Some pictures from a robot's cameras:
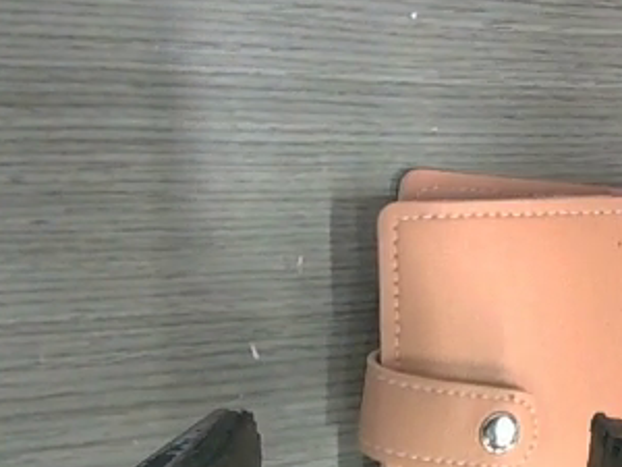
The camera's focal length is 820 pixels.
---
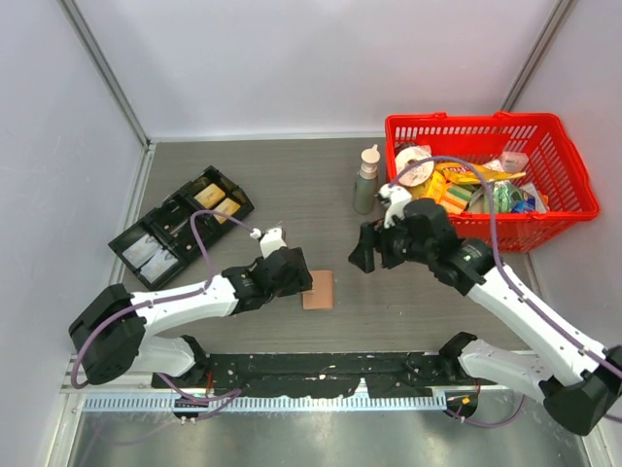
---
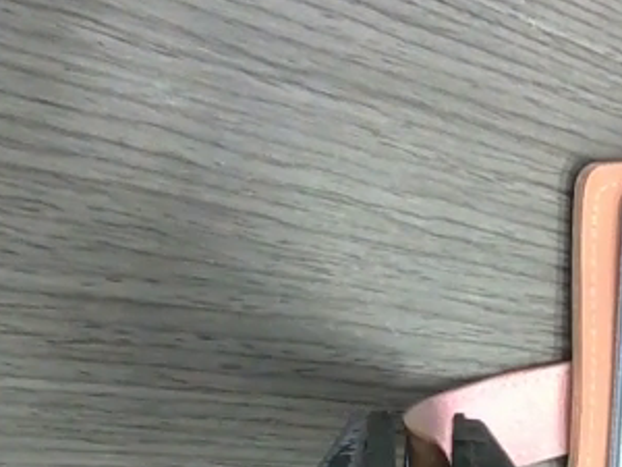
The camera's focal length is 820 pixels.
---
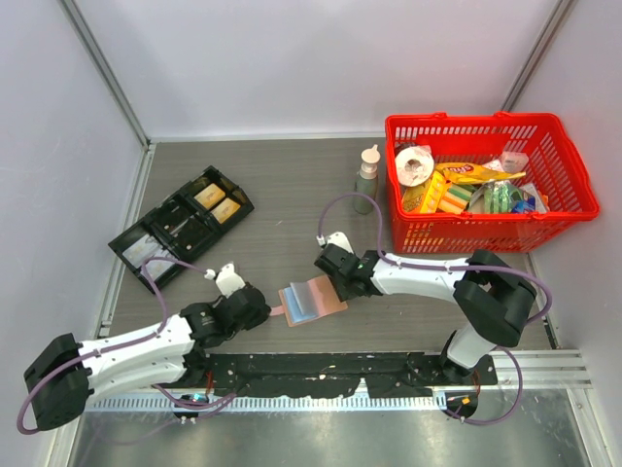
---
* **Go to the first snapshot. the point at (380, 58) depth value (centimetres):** 19.2
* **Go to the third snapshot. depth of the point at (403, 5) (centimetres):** 14.4
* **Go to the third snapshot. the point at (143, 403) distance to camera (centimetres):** 13.9
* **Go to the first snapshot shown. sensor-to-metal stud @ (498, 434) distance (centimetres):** 17.8
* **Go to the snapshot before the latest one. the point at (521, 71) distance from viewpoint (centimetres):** 15.3
